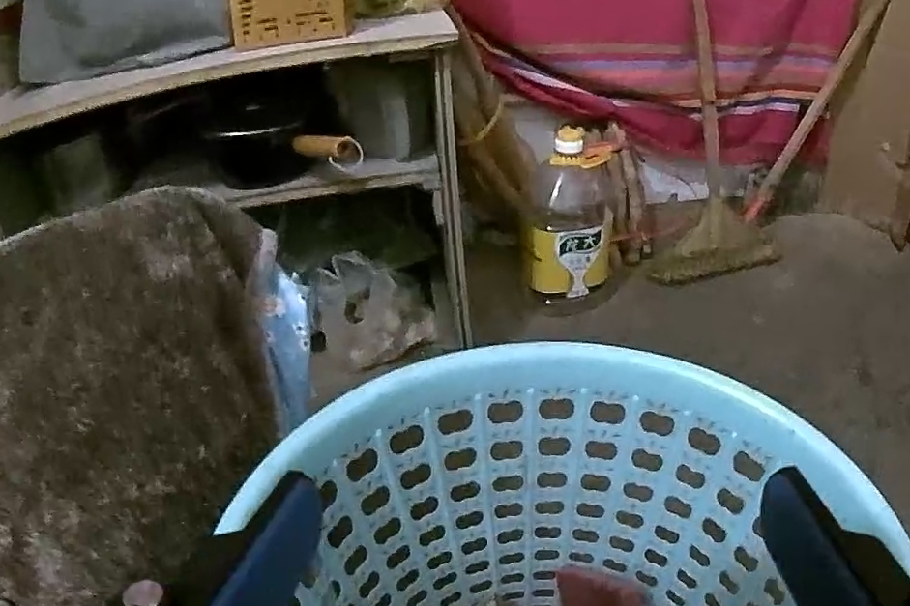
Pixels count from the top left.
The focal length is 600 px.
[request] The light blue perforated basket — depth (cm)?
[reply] 27.7
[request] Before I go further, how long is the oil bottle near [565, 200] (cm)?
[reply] 33.1
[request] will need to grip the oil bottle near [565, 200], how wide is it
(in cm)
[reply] 14.7
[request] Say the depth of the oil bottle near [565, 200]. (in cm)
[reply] 101.6
